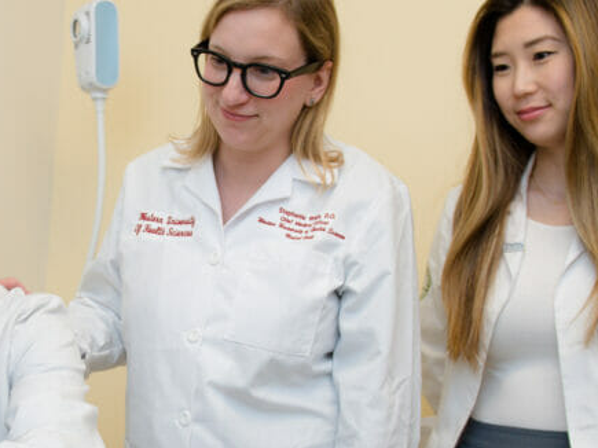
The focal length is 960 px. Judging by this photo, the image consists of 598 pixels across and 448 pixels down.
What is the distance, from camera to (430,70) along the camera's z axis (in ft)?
6.99

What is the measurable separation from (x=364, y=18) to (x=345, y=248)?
872 mm

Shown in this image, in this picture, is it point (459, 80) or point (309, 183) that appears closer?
point (309, 183)

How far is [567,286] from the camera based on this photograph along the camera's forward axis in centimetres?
160

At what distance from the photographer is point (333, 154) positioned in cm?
154

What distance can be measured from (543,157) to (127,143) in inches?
40.6

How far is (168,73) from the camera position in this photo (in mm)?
2338

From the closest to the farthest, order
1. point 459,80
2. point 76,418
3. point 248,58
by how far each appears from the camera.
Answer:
1. point 76,418
2. point 248,58
3. point 459,80

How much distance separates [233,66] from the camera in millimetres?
1453

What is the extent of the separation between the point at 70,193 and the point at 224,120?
1.01 metres

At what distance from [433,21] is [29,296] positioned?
3.81 ft

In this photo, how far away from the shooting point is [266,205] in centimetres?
150

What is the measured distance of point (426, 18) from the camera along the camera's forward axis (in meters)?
2.15

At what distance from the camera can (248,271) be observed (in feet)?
4.79

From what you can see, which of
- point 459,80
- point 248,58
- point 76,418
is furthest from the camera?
point 459,80

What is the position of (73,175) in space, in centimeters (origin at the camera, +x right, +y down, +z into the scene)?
(-57, -13, 240)

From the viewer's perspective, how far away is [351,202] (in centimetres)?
149

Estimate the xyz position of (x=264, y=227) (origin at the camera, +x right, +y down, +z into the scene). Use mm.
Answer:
(-55, 6, 1492)

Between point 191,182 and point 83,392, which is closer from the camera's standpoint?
point 83,392

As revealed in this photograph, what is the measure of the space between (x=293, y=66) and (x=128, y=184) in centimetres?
35

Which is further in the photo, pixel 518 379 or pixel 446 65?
pixel 446 65

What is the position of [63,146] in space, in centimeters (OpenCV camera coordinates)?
(-60, -20, 242)

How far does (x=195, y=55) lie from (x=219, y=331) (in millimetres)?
431
